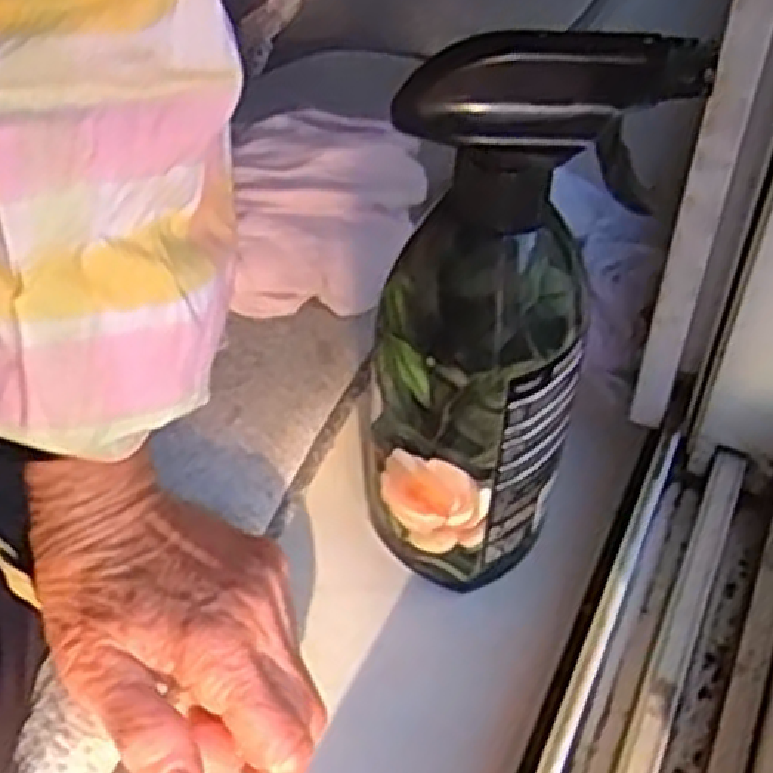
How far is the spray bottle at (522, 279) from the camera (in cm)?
38.0
